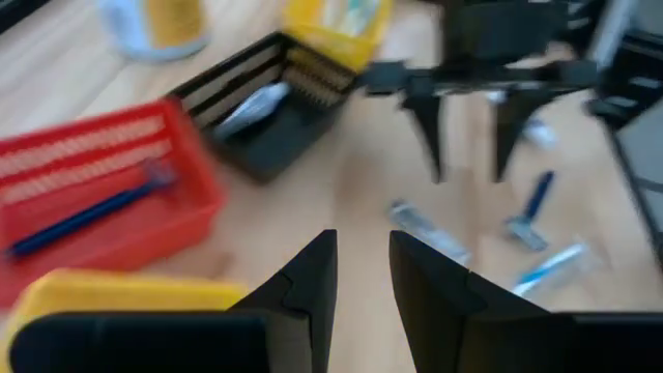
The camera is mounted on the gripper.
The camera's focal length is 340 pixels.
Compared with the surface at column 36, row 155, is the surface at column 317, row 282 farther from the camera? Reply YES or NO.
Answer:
NO
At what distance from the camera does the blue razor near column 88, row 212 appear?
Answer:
25.1 cm
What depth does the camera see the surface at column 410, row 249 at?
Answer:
8.9 cm
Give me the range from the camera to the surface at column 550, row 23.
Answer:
20.4 cm
